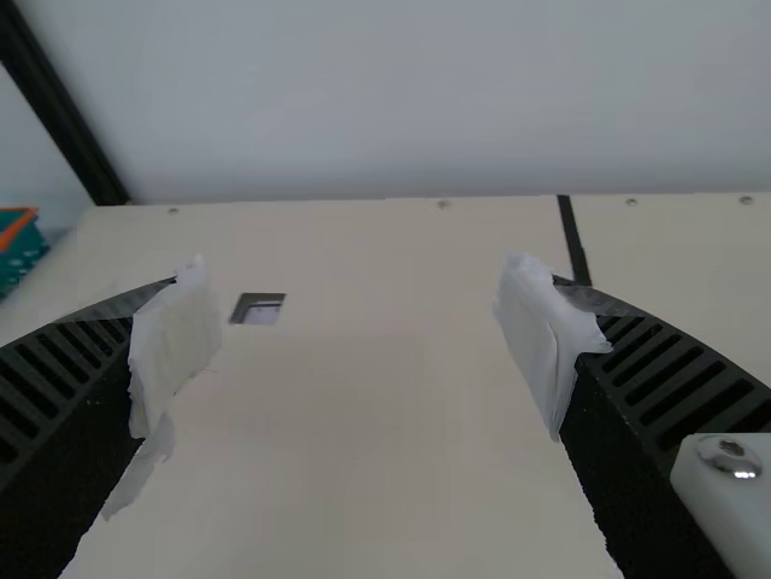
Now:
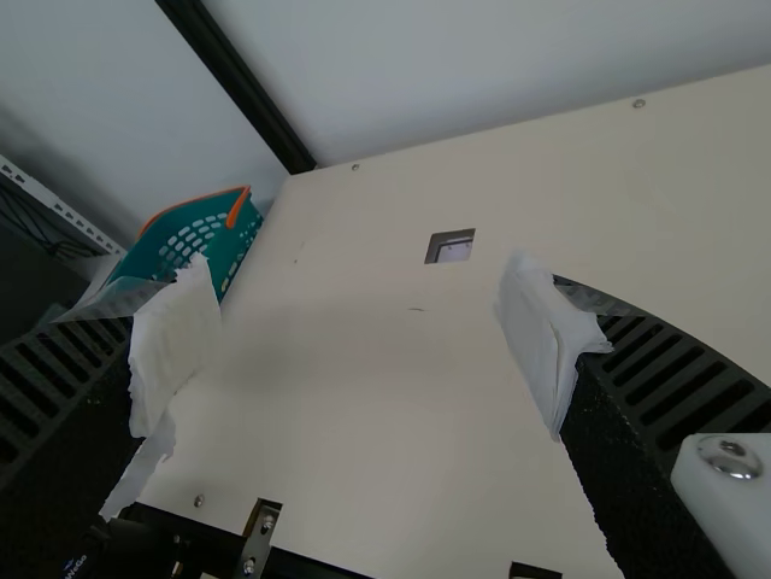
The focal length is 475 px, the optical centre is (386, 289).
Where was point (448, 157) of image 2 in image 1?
[272, 219]
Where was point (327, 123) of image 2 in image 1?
[148, 160]
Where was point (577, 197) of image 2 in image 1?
[384, 276]
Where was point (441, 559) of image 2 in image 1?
out of view
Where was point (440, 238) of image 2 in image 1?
[250, 298]
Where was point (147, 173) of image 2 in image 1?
out of view
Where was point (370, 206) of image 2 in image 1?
[181, 255]
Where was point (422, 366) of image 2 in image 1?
[209, 432]
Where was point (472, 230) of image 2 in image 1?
[283, 295]
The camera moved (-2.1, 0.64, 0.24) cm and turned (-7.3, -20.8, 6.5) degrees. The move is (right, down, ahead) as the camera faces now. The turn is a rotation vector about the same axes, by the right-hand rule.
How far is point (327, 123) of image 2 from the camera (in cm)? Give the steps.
Same point in image 1: (148, 160)
Lens distortion: small
Without the rotation = (148, 160) rotated by (7.3, 20.8, -6.5) degrees = (318, 127)
Parallax in x = 318 - 327 = -9 px, too small to triangulate
Depth ≈ 84.8 cm
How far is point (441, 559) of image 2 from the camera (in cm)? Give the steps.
Same point in image 1: out of view, so can't triangulate
Depth ≈ 39.7 cm
